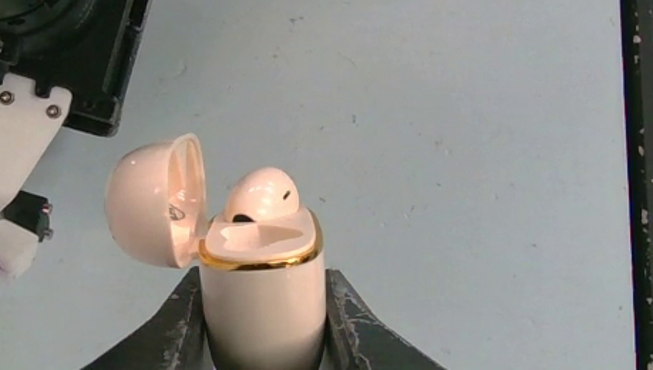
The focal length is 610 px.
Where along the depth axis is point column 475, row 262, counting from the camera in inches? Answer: Point column 475, row 262 sits about 12.4 inches away.
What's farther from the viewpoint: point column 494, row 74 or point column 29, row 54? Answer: The farther one is point column 494, row 74.
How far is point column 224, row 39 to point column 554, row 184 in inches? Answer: Somewhere around 7.7 inches.
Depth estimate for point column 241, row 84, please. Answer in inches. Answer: The camera is 13.3 inches from point column 241, row 84.
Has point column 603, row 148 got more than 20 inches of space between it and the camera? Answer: nope
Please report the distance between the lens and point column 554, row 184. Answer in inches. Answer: Roughly 13.0 inches from the viewpoint.
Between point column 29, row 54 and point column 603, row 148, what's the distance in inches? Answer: The distance is about 11.2 inches.
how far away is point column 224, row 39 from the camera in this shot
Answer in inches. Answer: That's 13.6 inches.
